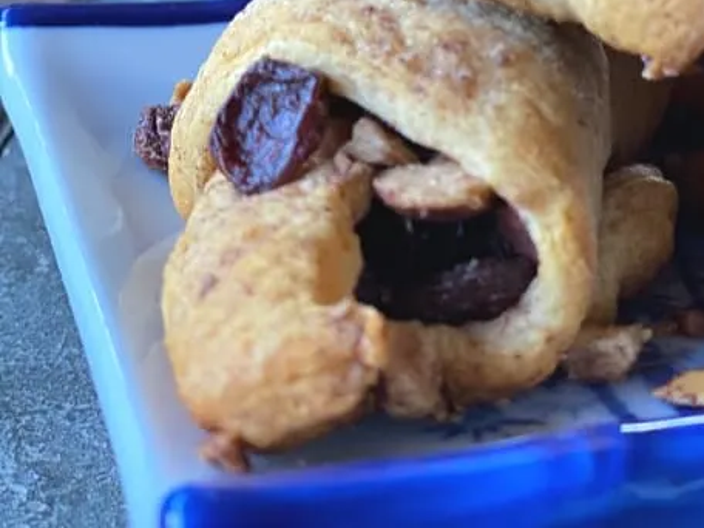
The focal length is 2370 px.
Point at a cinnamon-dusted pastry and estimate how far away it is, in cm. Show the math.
Pixel: (380, 203)
Endpoints: (223, 439), (505, 8)
Size in the image = √((505 − 223)² + (439 − 8)²) = 515 px
Physical size ≈ 5.8 cm
Depth = focal length × physical size / size in the image = 2370 × 5.8 / 515 = 26.7 cm
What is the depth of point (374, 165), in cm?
26.8
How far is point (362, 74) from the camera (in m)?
0.271
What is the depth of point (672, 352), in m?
0.276
